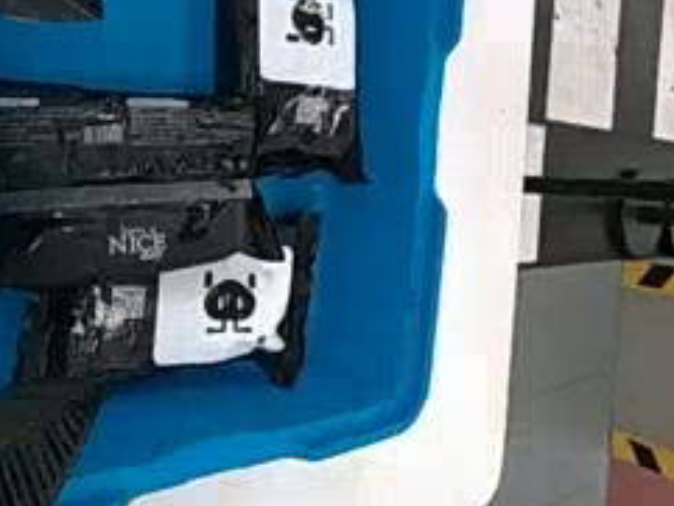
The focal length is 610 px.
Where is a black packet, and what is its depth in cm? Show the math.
Pixel: (286, 62)
Edges: (218, 42), (355, 36)
Apparent span = √((355 − 218)² + (42 − 36)²) = 137 px
Physical span ≈ 7.0 cm
Distance from the camera = focal length × physical span / apparent span = 610 × 7.0 / 137 = 31.2 cm
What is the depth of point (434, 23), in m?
0.314
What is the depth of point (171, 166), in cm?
24.8
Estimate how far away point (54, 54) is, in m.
0.264
